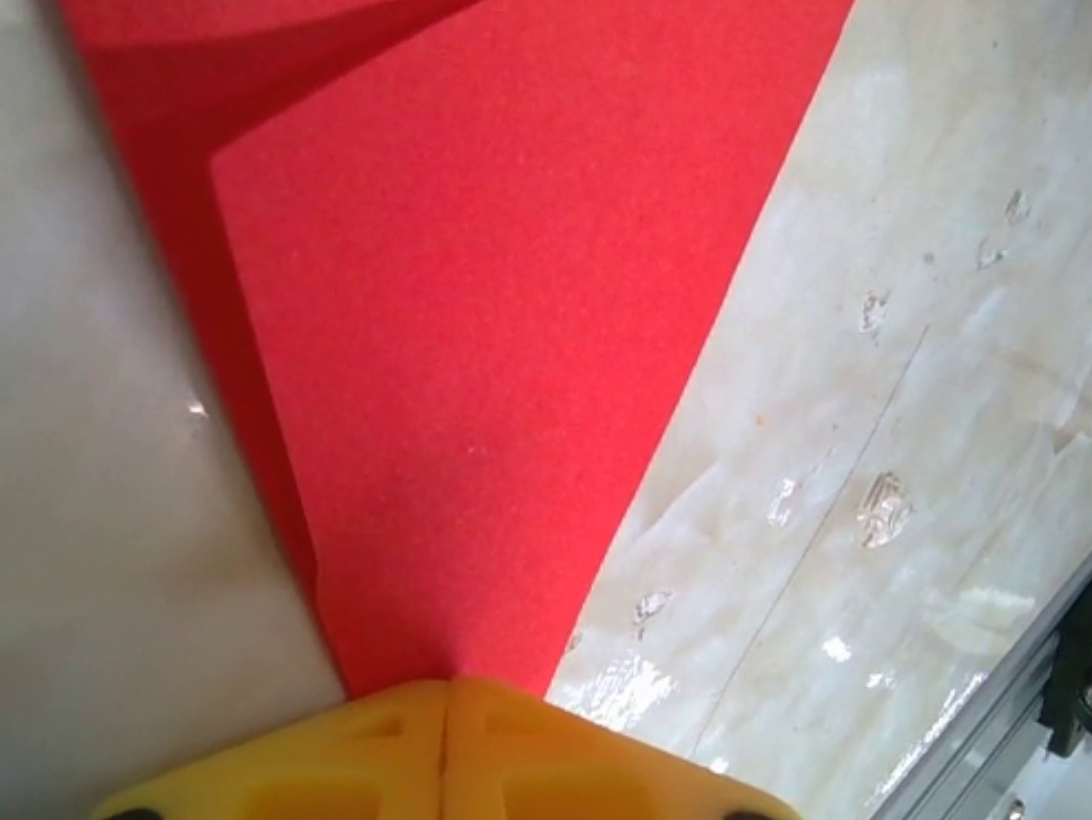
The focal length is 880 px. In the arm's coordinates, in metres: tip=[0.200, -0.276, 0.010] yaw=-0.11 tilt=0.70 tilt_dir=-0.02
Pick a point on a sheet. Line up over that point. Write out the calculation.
Sheet: at (495, 306)
Where the gripper would land: (439, 717)
Offset right in the picture ≈ 0.005 m
Offset up in the picture ≈ 0.045 m
Picture right, in the arm's axes = (cos(yaw), sin(yaw)) = (cos(-0.11), sin(-0.11)) = (0.994, -0.110)
Picture up, in the arm's axes = (-sin(yaw), cos(yaw)) = (0.110, 0.994)
Move = offset right * picture right + offset up * picture up = 0.005 * (0.994, -0.110) + 0.045 * (0.110, 0.994) = (0.010, 0.044) m
Target = tip + move = (0.200, -0.276) + (0.010, 0.044) = (0.210, -0.232) m
Distance to move = sqrt(0.010^2 + 0.044^2) = 0.045 m
Lined up already (within 0.02 m)? 0.045 >= 0.02, so no
